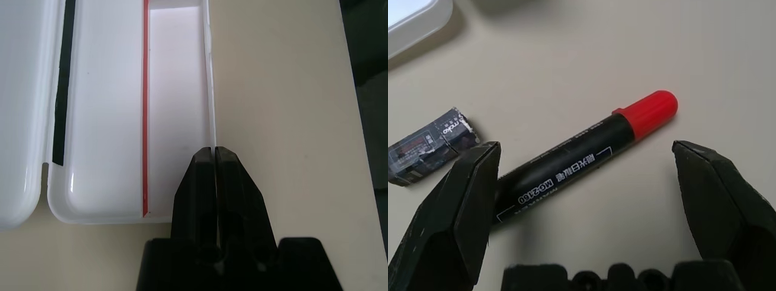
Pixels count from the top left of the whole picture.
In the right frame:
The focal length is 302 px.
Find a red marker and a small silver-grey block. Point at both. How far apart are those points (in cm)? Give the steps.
Red marker: pixel (572, 162), depth ≈ 14.3 cm
Small silver-grey block: pixel (427, 147), depth ≈ 13.9 cm
Offset across the image ≈ 6.8 cm
Depth offset = 14.3 - 13.9 = 0.4 cm
Distance = √(offset across the image² + depth offset²) = √(6.8² + 0.4²) = 6.8 cm
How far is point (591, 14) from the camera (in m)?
0.185
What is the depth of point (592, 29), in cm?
18.2
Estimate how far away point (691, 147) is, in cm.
11.2
